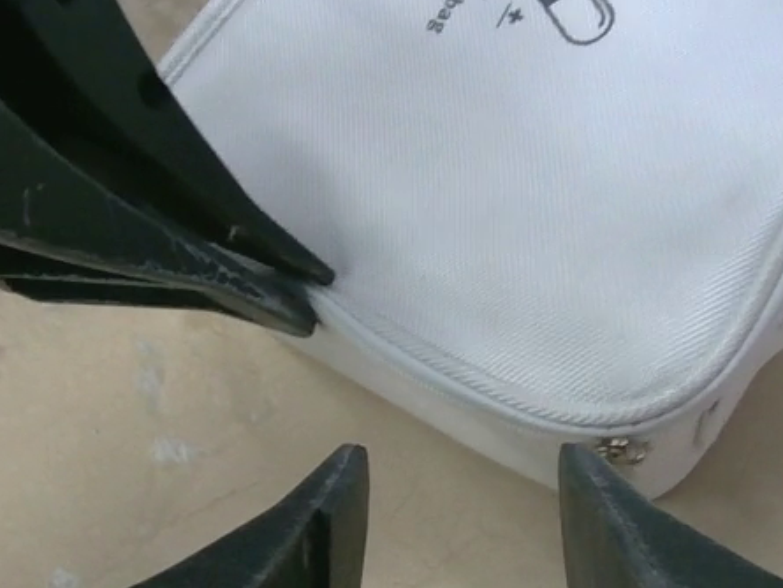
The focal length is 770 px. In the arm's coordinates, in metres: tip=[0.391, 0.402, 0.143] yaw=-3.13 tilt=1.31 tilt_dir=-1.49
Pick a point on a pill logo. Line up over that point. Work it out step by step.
Pill logo: pixel (579, 9)
Where the gripper would land: (559, 565)
Offset right in the picture ~ 0.027 m
Offset up in the picture ~ 0.153 m
Picture right, in the arm's axes = (cos(yaw), sin(yaw)) = (cos(-3.13), sin(-3.13)) = (-1.000, -0.012)
Picture up, in the arm's axes = (-sin(yaw), cos(yaw)) = (0.012, -1.000)
Move = offset right * picture right + offset up * picture up = 0.027 * (-1.000, -0.012) + 0.153 * (0.012, -1.000) = (-0.025, -0.153) m
New position = tip + move = (0.391, 0.402) + (-0.025, -0.153) = (0.366, 0.249) m
Distance to move = sqrt((-0.025)**2 + (-0.153)**2) = 0.155 m
Lined up to begin with (within 0.02 m)? 0.155 >= 0.02, so no
